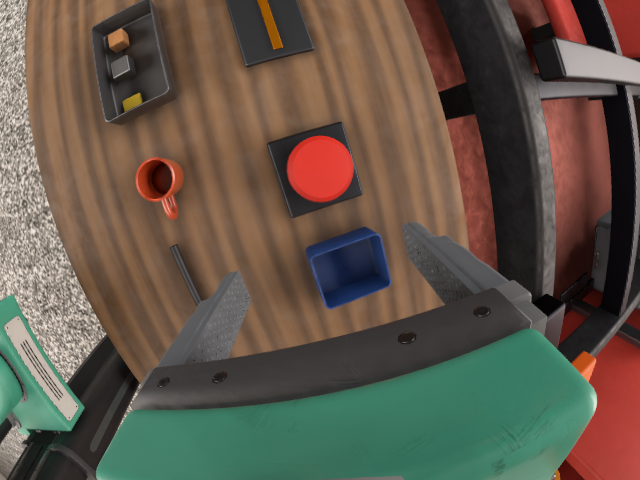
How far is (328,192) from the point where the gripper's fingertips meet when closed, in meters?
0.249

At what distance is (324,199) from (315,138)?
0.092 m

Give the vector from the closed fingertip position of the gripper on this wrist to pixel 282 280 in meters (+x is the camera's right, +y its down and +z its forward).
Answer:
(-0.069, 0.055, 0.313)

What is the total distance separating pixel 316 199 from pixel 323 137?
93 millimetres

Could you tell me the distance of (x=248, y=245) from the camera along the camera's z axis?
0.472 m

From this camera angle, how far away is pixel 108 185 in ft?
1.308

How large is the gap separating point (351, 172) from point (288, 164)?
0.095 m

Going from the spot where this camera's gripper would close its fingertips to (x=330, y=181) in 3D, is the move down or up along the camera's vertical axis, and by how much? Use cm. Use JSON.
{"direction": "up", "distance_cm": 10.2}

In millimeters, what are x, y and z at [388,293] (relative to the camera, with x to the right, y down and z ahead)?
(135, 105, 545)

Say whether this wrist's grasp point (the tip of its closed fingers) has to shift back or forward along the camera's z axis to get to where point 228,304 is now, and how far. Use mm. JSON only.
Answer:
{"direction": "back", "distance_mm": 32}

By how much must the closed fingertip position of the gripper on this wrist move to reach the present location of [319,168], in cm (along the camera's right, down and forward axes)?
(-0.3, -12.0, 22.0)

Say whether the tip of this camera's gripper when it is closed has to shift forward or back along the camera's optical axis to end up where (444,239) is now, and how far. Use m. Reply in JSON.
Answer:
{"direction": "back", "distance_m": 0.050}

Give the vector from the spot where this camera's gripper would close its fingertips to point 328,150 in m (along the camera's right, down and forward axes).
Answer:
(0.010, -0.147, 0.218)

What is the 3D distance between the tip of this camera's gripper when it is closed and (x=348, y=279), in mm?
341

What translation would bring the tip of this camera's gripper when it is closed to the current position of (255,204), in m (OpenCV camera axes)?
(-0.108, -0.074, 0.273)

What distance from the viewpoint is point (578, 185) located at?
1.369m

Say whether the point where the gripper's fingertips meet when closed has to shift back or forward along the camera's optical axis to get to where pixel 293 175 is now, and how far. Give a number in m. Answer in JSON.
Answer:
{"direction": "forward", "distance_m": 0.219}

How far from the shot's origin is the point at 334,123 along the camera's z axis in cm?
43.7

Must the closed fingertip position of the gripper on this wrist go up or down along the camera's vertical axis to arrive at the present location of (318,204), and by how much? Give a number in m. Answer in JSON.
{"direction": "up", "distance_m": 0.074}

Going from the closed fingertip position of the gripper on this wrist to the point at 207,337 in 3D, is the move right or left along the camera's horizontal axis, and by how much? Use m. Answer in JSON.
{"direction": "left", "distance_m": 0.055}
